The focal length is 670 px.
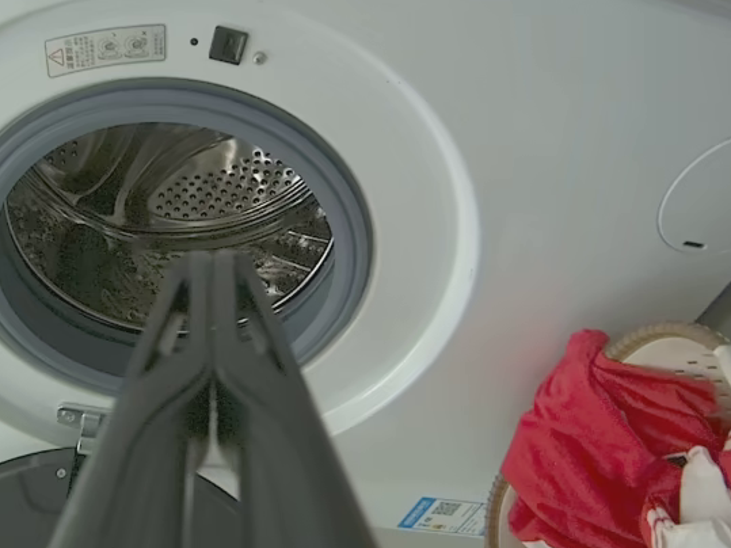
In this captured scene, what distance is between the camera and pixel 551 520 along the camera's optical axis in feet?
1.991

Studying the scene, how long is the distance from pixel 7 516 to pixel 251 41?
0.463 m

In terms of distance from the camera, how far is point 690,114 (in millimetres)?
503

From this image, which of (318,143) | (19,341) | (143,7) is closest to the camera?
(143,7)

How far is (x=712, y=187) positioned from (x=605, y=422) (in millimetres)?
190

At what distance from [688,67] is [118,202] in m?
0.685

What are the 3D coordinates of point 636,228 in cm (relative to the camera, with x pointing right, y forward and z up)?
(19.8, 56.2, 3.6)

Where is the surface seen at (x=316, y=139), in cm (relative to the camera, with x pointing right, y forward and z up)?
(-3.5, 48.0, 9.7)

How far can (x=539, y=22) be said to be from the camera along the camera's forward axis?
0.431m

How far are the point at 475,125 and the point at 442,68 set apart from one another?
5.1 centimetres

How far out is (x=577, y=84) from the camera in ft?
1.531

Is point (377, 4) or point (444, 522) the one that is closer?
point (377, 4)

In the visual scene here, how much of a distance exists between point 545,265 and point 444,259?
7.6 cm

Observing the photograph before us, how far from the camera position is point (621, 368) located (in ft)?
1.827

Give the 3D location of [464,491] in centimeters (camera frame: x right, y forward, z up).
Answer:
(10.1, 77.8, -23.2)

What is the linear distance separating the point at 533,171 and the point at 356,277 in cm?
15.6

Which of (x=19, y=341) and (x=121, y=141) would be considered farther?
(x=121, y=141)

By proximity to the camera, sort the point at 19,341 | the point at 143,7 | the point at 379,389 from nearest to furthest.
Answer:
the point at 143,7 → the point at 19,341 → the point at 379,389

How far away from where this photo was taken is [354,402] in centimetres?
66.7

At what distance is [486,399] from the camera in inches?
26.51

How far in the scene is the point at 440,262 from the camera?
0.568 metres

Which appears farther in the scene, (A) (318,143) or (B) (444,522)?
(B) (444,522)

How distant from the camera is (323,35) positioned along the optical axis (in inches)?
16.60
